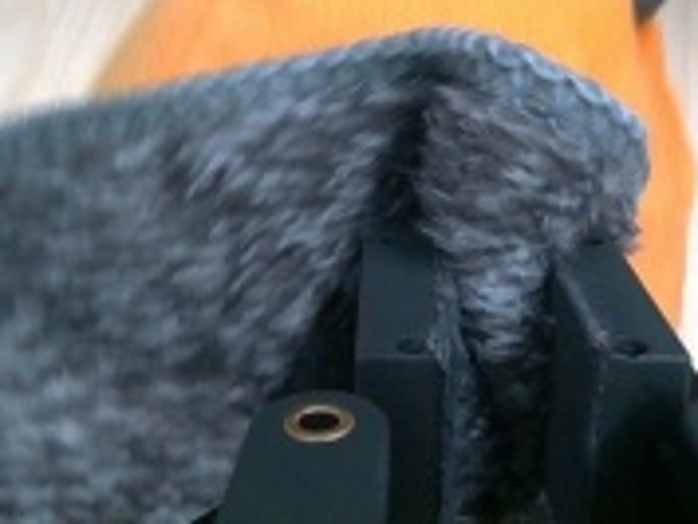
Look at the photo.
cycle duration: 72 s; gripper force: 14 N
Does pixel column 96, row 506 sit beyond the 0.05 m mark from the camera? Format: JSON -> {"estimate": true}
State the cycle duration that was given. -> The cycle duration is 72 s.
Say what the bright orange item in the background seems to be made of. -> It seems to be made of fabric.
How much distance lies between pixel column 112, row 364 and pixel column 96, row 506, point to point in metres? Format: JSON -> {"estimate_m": 0.015}
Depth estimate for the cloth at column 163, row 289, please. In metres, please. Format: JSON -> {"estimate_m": 0.096}
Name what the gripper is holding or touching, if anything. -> A grey fuzzy cloth
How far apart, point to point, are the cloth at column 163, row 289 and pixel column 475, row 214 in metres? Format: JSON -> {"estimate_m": 0.035}
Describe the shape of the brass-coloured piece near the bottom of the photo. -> It is a ring with a dark hole in the middle.
